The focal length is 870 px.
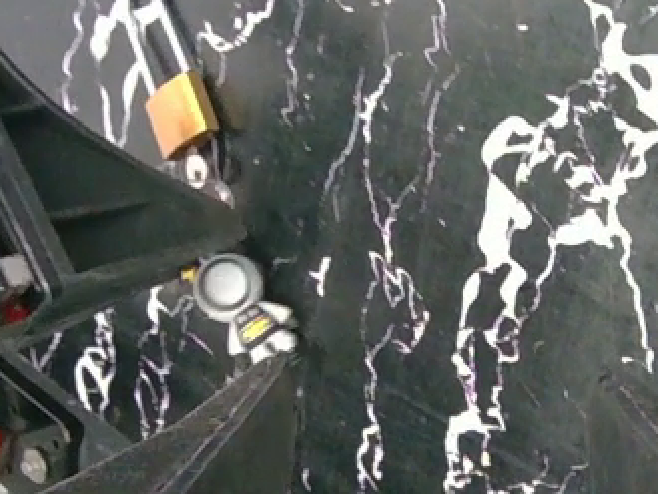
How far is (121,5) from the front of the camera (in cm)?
39.9

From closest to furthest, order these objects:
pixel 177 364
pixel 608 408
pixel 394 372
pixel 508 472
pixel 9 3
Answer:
pixel 608 408
pixel 508 472
pixel 394 372
pixel 177 364
pixel 9 3

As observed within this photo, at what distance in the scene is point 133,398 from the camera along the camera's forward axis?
1.431ft

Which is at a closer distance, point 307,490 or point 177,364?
point 307,490

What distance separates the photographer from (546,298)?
0.278 meters

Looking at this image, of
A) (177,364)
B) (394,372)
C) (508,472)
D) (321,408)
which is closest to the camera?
(508,472)

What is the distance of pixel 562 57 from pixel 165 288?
219mm

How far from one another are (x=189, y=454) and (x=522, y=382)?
0.672ft

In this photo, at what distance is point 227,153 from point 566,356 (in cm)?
16.7

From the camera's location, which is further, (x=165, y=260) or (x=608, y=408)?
(x=165, y=260)

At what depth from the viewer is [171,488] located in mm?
92

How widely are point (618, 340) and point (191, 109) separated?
0.193 m

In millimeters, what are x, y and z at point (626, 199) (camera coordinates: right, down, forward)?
(91, -14, 255)

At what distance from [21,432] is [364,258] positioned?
0.888ft

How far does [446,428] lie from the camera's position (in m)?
0.312

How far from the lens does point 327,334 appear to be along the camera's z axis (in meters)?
0.345

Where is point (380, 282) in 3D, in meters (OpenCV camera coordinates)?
(0.020, 0.013, 0.324)

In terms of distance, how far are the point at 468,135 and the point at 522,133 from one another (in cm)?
2.0

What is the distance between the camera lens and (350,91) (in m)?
0.320

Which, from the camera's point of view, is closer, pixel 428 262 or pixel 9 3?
pixel 428 262

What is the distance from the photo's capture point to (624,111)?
0.824 ft

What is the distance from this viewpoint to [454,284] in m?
0.301

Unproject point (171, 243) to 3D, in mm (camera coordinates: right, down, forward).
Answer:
(-54, -1, 316)
